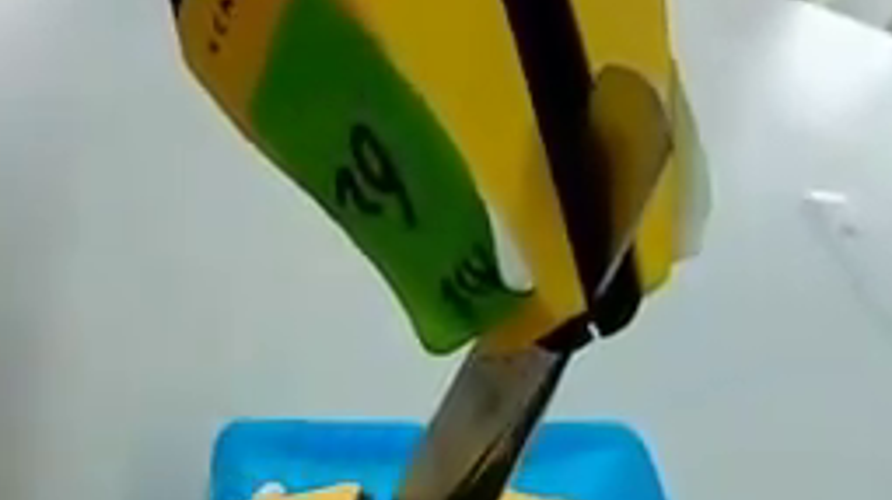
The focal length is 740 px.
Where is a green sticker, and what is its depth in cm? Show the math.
Pixel: (337, 117)
Edge pixels: (274, 40), (502, 319)
Apparent size = √((502 - 274)² + (319 - 40)²) = 360 px
Actual size ≈ 3.1 cm
Depth = focal length × actual size / apparent size = 740 × 3.1 / 360 = 6.4 cm
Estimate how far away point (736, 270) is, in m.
0.369
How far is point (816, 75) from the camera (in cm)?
67.5
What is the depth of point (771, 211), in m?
0.431
